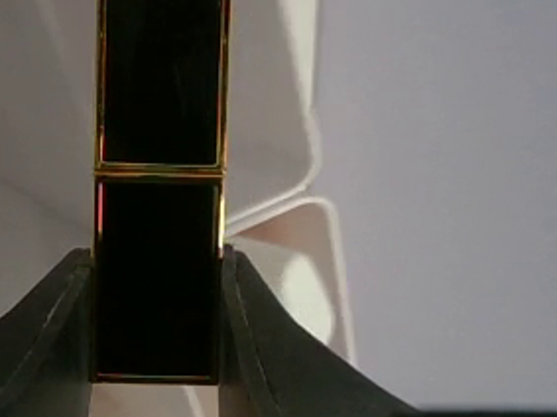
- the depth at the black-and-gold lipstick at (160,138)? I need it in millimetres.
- Depth: 130 mm.
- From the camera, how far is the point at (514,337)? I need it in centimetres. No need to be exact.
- Somewhere near 39 cm.
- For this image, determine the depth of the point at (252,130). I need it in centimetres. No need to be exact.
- Roughly 21 cm from the viewpoint.
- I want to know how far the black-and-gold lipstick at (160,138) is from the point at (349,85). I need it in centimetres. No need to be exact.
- About 29 cm.
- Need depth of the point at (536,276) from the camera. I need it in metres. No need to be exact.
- That's 0.38 m.
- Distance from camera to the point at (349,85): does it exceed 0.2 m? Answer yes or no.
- yes
